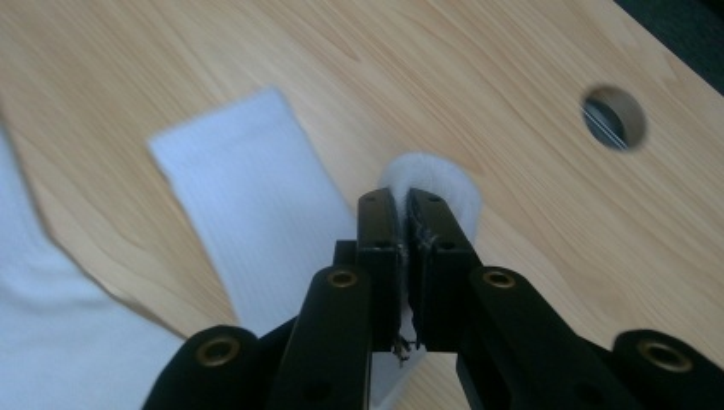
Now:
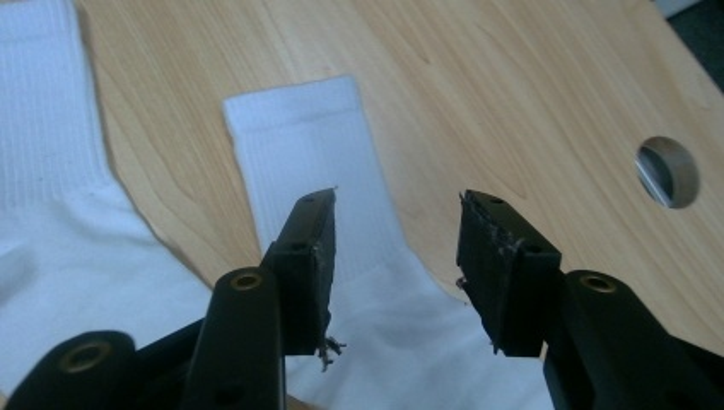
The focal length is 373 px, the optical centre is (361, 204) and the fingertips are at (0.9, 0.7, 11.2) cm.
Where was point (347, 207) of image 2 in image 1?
[303, 221]
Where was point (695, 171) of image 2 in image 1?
[640, 111]
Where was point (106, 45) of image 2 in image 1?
[20, 111]
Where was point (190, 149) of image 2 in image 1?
[129, 197]
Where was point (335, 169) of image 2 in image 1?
[282, 186]
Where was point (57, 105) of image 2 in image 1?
out of view
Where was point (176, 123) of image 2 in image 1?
[110, 174]
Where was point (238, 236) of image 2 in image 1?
[197, 275]
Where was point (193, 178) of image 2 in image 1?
[139, 226]
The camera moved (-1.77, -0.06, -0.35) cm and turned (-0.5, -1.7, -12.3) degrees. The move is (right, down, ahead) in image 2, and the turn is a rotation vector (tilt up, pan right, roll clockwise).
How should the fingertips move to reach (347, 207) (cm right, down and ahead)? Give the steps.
Match in image 1: (303, 221)
Lens distortion: small
Corrected for the turn = (303, 221) rotated by (0.5, 1.7, 12.3) degrees = (312, 206)
Disparity in x = 312 - 347 = -35 px
Pixels from centre = 312 - 361 = -49 px
Depth = (focal length · move right - pixels from centre · move ahead) / disparity = (373 · (-1.77) - (-49) · (-0.35)) / (-35) = (-660.21 - 17.15) / (-35) = -677.36 / (-35) = 19.4 cm
Right of the camera = (x - centre x) · depth / focal length = (347 - 361) · 19.4 / 373 = -0.7 cm
Down from the camera = (y - centre y) · depth / focal length = (207 - 204) · 19.4 / 373 = 0.2 cm
From the fingertips = (right, down, depth) - fingertips = (-0.7, 0.2, 19.4) - (0.9, 0.7, 11.2) = (-1.6, -0.5, 8.2) cm
If I closed now, would that point be between the fingertips? no
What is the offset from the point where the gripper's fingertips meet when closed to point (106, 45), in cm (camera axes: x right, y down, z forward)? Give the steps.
Match in image 1: (20, 111)
Lens distortion: small
Corrected for the turn = (20, 111) rotated by (0.5, 1.7, 12.3) degrees = (66, 42)
Disparity in x = 66 - 106 = -40 px
Pixels from centre = 66 - 361 = -295 px
Depth = (focal length · move right - pixels from centre · move ahead) / disparity = (373 · (-1.77) - (-295) · (-0.35)) / (-40) = (-660.21 - 103.25) / (-40) = -763.46 / (-40) = 19.1 cm
Right of the camera ≈ -13.2 cm
Down from the camera ≈ -8.3 cm
From the fingertips = (right, down, depth) - fingertips = (-13.2, -8.3, 19.1) - (0.9, 0.7, 11.2) = (-14.1, -9.0, 7.9) cm
If I closed now, would that point be between the fingertips? no
